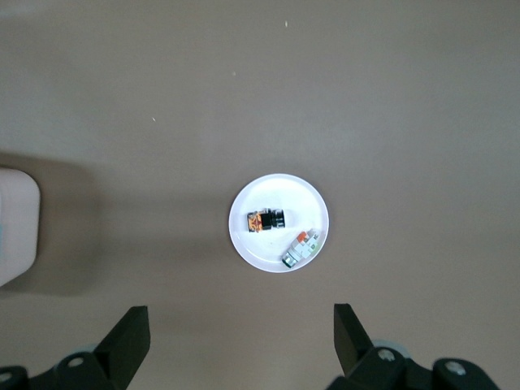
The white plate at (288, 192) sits 43.3 cm from the gripper's fingertips.
